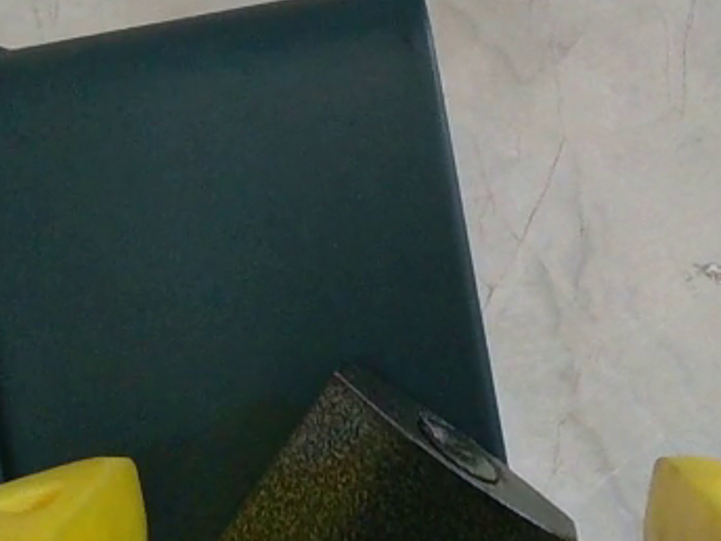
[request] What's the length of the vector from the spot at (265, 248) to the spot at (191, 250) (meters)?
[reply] They're about 0.009 meters apart.
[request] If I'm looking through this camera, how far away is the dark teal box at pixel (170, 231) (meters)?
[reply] Its depth is about 0.101 meters.
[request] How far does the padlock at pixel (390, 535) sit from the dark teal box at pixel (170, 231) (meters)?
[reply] The distance is about 0.044 meters.
